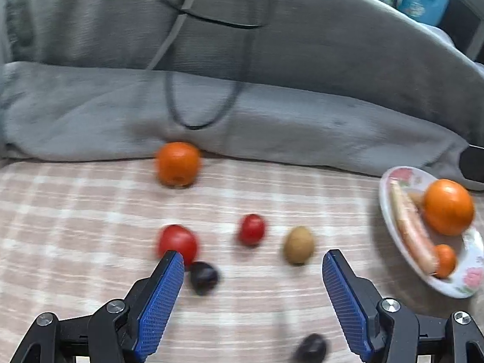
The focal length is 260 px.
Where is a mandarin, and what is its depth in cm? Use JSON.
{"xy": [178, 163], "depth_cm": 21.6}
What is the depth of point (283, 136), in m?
0.264
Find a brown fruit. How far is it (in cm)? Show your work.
Position in the image: (299, 245)
Edge pixels: (294, 265), (304, 226)
Size in pixels = sqrt((304 - 294)**2 + (265 - 226)**2) = 40 px
Actual size ~ 3.3 cm
Depth = focal length * actual size / size in pixels = 260 * 3.3 / 40 = 21.4 cm
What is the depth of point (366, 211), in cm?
27.2
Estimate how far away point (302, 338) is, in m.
0.168
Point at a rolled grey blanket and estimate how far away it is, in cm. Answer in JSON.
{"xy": [244, 129], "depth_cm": 25.2}
